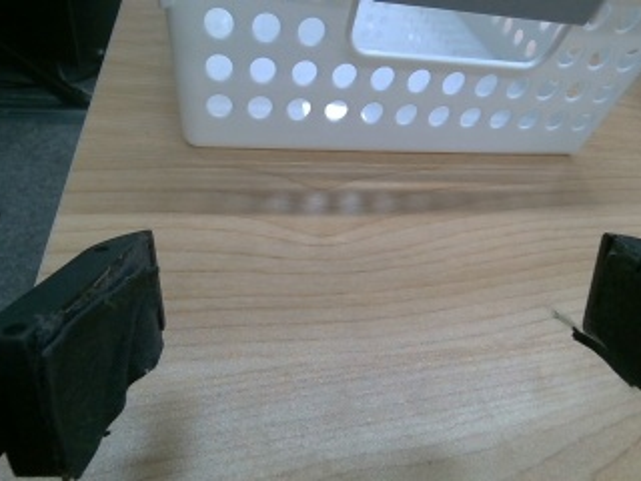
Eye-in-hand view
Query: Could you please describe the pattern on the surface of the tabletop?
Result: Light wood grain
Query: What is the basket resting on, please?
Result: On a table or desk top
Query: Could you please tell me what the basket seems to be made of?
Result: The basket seems to be made of plastic.
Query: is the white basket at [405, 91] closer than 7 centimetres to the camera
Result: No
